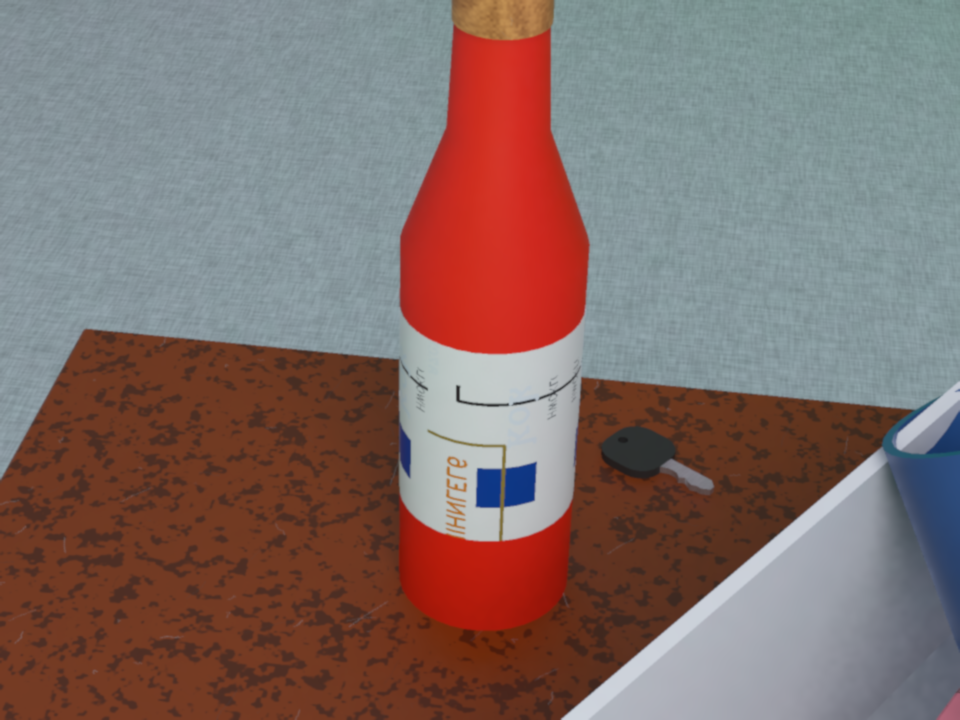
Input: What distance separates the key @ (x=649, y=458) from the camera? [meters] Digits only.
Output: 0.734
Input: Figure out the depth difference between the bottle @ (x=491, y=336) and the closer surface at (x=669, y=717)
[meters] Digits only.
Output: 0.093
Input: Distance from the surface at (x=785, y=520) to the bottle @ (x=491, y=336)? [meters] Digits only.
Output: 0.178
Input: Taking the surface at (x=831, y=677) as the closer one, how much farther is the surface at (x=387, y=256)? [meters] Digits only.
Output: 1.791
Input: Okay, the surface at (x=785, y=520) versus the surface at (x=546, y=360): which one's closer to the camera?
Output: surface at (x=546, y=360)
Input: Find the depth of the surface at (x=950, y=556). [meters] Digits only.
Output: 0.523
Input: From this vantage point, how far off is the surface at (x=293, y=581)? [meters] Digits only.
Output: 0.676
